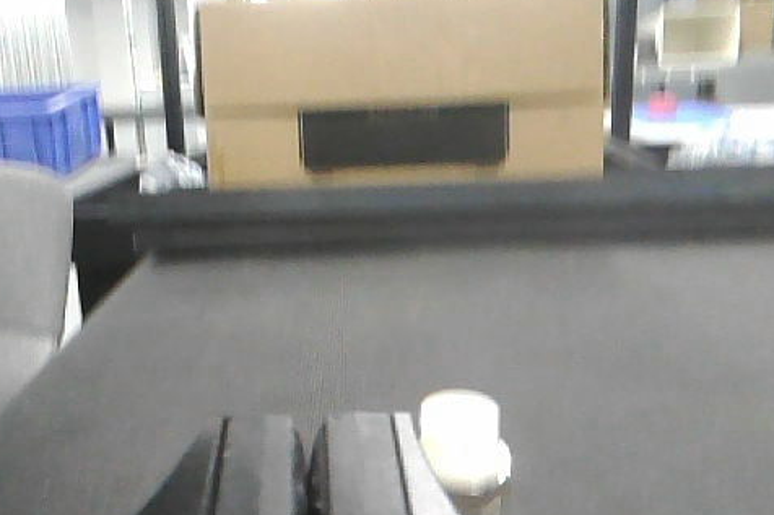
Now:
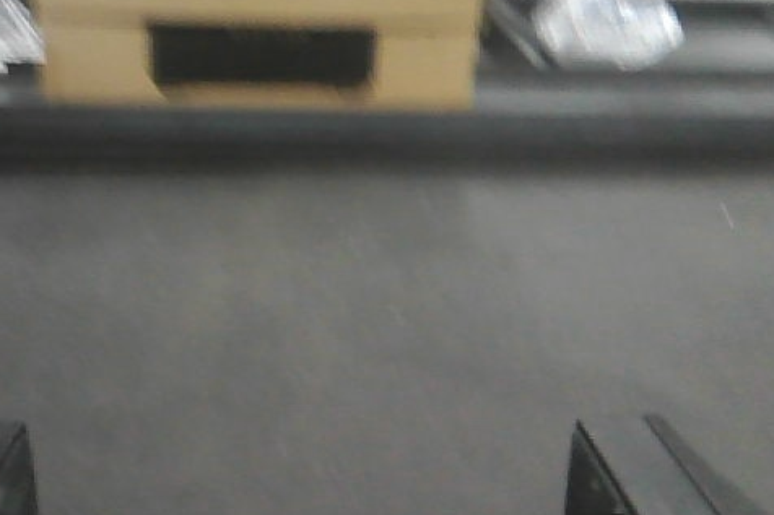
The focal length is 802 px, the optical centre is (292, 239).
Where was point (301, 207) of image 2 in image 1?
[448, 261]
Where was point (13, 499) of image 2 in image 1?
on the gripper
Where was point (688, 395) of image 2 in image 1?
out of view
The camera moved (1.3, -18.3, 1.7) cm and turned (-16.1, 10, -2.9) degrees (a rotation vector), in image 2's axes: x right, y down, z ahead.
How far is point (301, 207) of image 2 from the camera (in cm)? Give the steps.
In image 1: (448, 261)
Lens distortion: small
Without the rotation = (448, 261) rotated by (16.1, -10, 2.9) degrees = (312, 37)
Disparity in y = 37 − 207 = -170 px
Pixels from centre = 37 − 239 = -202 px
Depth = (focal length × move down − pixels from centre × move ahead) / disparity = (802 × (-18.3) − (-202) × 1.7) / (-170) = (-14676.6 − (-343.4)) / (-170) = -14333.2 / (-170) = 84.3 cm
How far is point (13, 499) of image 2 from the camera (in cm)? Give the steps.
In image 1: it moves with the camera, so can't triangulate
Depth by eye ≈ 9.9 cm
